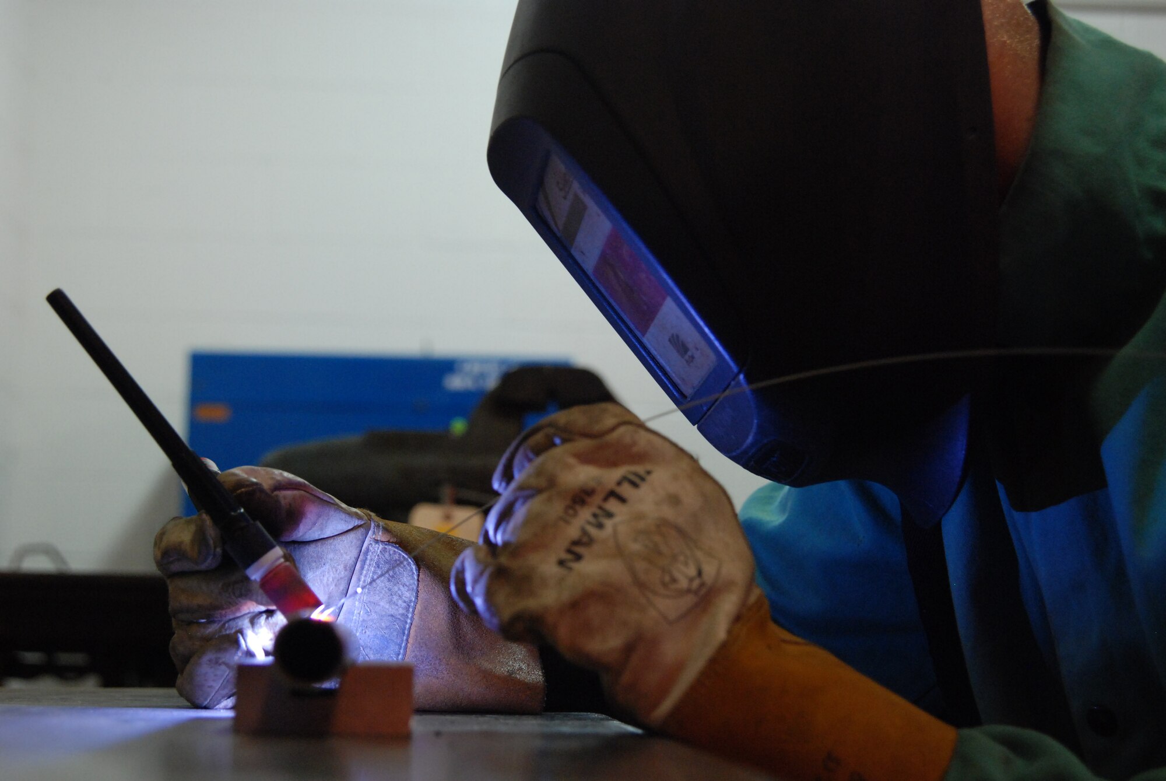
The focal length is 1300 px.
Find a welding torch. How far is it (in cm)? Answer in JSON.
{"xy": [199, 482], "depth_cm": 65.7}
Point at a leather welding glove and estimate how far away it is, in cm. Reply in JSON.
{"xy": [336, 571], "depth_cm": 77.1}
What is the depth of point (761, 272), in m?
0.68
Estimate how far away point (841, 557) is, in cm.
90.7
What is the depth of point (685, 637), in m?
0.58
